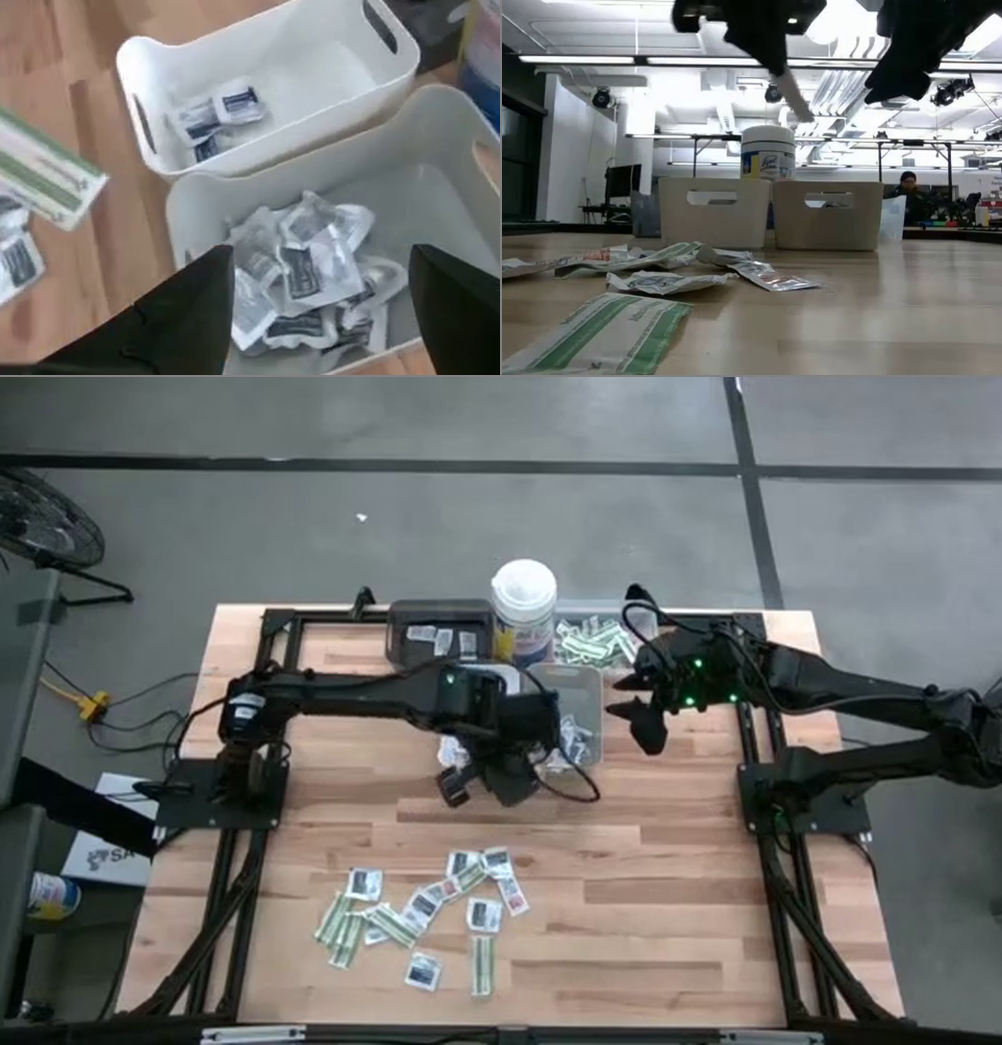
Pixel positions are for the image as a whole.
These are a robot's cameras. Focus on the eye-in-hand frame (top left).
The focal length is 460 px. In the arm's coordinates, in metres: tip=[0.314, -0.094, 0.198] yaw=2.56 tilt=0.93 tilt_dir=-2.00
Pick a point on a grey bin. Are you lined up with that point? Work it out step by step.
Grey bin: at (362, 254)
Spot straight below the gripper: (363, 366)
Error right in the image ~ 0.003 m
Error up in the image ~ 0.080 m
Image right, in the arm's axes = (cos(yaw), sin(yaw)) = (cos(2.56), sin(2.56)) = (-0.836, 0.549)
Image up, in the arm's axes = (-sin(yaw), cos(yaw)) = (-0.549, -0.836)
Move = error right * image right + error up * image up = 0.003 * (-0.836, 0.549) + 0.080 * (-0.549, -0.836) = (-0.046, -0.065) m
Target = tip + move = (0.314, -0.094) + (-0.046, -0.065) = (0.268, -0.159) m
Distance to move = sqrt((-0.046)**2 + (-0.065)**2) = 0.080 m
Lined up (within 0.02 m)? 0.080 >= 0.02, so no
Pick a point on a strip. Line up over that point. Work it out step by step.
Strip: at (22, 156)
Spot straight below the gripper: (363, 366)
Error right in the image ~ -0.151 m
Error up in the image ~ 0.084 m
Image right, in the arm's axes = (cos(yaw), sin(yaw)) = (cos(2.56), sin(2.56)) = (-0.836, 0.549)
Image up, in the arm's axes = (-sin(yaw), cos(yaw)) = (-0.549, -0.836)
Move = error right * image right + error up * image up = -0.151 * (-0.836, 0.549) + 0.084 * (-0.549, -0.836) = (0.080, -0.153) m
Target = tip + move = (0.314, -0.094) + (0.080, -0.153) = (0.394, -0.247) m
Distance to move = sqrt(0.080**2 + (-0.153)**2) = 0.173 m
Lined up to begin with (within 0.02 m)? 0.173 >= 0.02, so no
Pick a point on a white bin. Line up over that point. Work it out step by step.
White bin: at (264, 69)
Spot straight below the gripper: (363, 366)
Error right in the image ~ -0.070 m
Error up in the image ~ 0.261 m
Image right, in the arm's axes = (cos(yaw), sin(yaw)) = (cos(2.56), sin(2.56)) = (-0.836, 0.549)
Image up, in the arm's axes = (-sin(yaw), cos(yaw)) = (-0.549, -0.836)
Move = error right * image right + error up * image up = -0.070 * (-0.836, 0.549) + 0.261 * (-0.549, -0.836) = (-0.085, -0.257) m
Target = tip + move = (0.314, -0.094) + (-0.085, -0.257) = (0.229, -0.351) m
Distance to move = sqrt((-0.085)**2 + (-0.257)**2) = 0.271 m
Lined up to begin with (within 0.02 m)? 0.271 >= 0.02, so no
